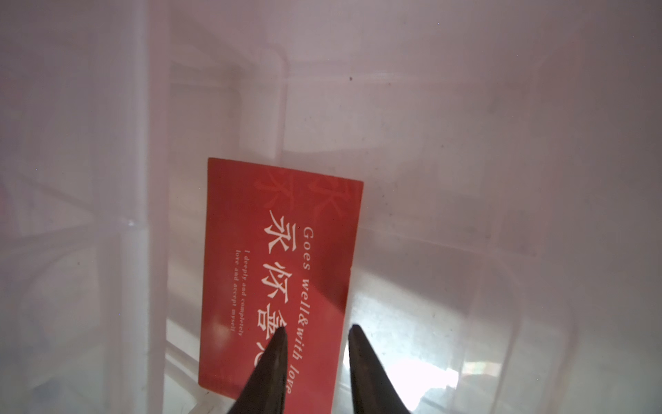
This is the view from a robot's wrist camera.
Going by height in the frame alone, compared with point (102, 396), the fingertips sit higher.
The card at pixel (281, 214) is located 5.7 cm from the end effector's fingertips.
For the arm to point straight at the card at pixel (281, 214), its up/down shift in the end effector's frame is 3.0 cm up.
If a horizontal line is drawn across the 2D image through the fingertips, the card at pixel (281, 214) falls above it.
